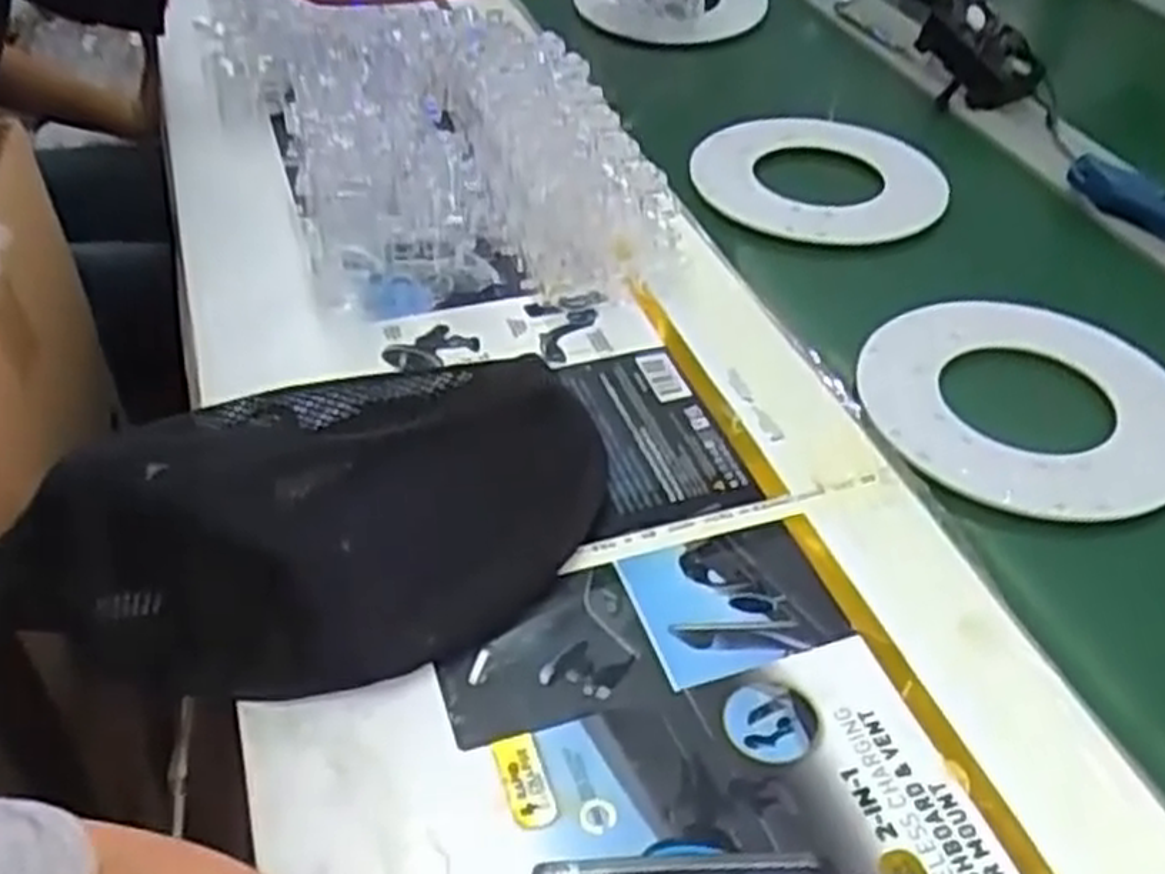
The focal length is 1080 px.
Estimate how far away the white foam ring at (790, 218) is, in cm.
83.5
